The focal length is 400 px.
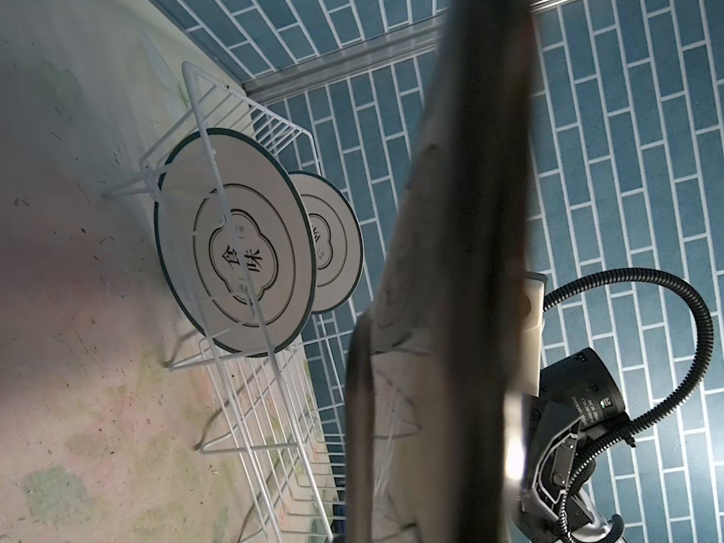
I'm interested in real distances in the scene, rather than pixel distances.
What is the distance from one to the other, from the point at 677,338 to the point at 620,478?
25.3cm

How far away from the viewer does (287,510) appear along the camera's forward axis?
50.5 cm

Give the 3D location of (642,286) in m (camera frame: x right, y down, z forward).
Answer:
(0.488, 0.028, 0.671)

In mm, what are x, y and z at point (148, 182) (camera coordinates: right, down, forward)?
(-190, -71, 376)

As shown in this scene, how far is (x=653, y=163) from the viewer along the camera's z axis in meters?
0.670

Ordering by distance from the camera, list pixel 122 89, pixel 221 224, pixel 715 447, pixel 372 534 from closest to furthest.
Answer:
pixel 372 534, pixel 221 224, pixel 122 89, pixel 715 447

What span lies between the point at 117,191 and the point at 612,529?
0.523 meters

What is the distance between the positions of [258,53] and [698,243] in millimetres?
783

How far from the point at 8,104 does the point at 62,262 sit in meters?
0.099

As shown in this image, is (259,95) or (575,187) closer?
(575,187)

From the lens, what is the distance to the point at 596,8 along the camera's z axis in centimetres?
69.0

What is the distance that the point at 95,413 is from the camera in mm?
282

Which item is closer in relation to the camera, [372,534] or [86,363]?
[372,534]

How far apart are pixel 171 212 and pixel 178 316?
9.4 cm

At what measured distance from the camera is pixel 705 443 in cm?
64.6

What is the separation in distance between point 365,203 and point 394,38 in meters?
0.261

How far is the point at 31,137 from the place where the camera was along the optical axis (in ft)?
0.975

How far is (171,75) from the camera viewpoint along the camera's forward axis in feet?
1.633

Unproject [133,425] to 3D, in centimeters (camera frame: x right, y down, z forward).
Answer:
(-17.9, 11.4, 31.0)

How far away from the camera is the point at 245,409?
1.541ft

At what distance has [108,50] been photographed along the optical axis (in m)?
0.401

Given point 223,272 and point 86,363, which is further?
point 223,272

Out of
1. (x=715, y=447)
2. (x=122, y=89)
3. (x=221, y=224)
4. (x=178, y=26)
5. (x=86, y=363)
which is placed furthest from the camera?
(x=715, y=447)
